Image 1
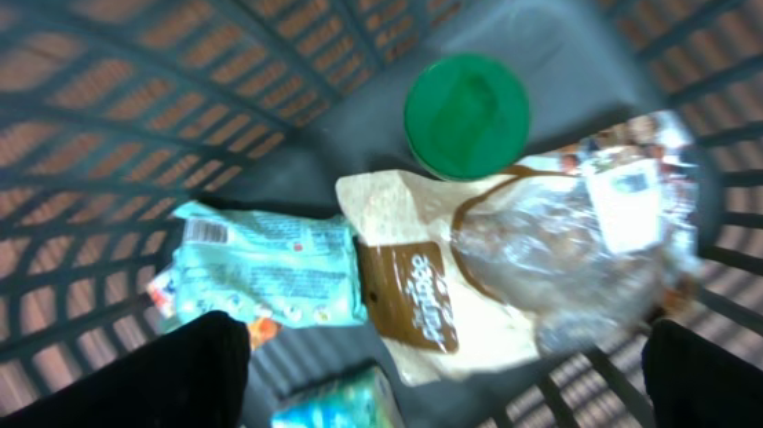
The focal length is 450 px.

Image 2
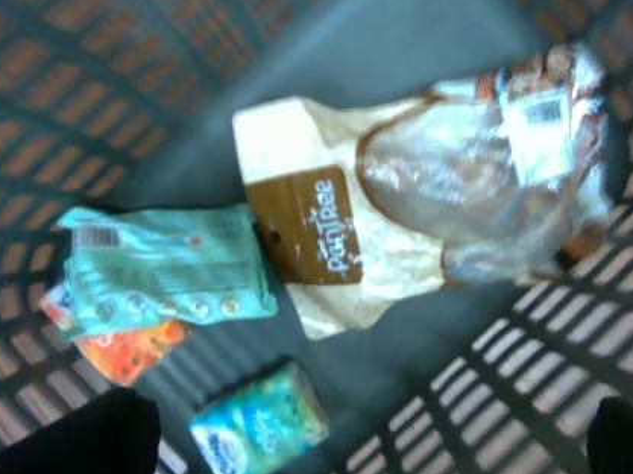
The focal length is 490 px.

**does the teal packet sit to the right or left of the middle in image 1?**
left

